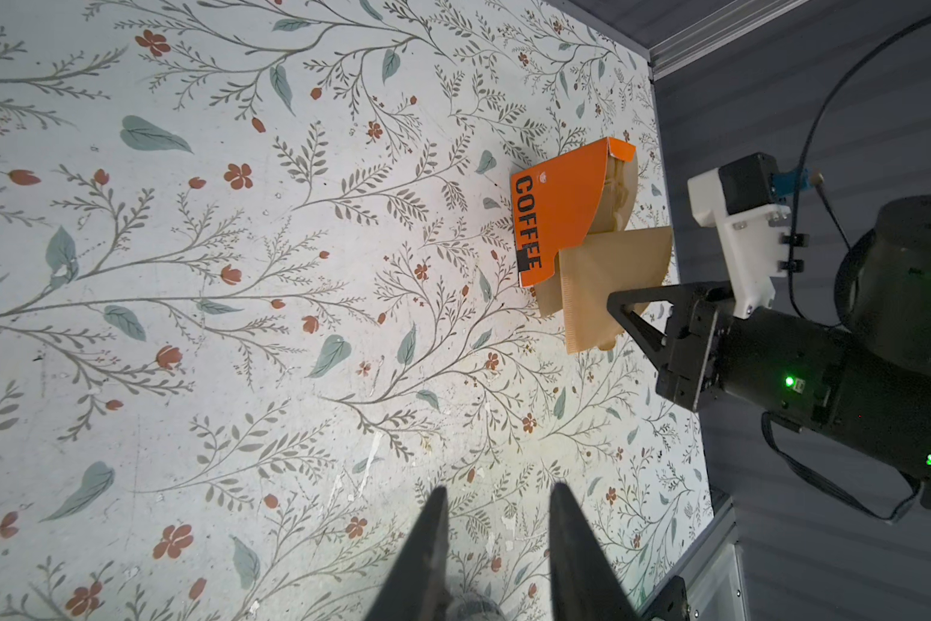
- What distance is the orange filter box at [560, 199] from the robot's fingertips?
- Close to 12.3 inches.
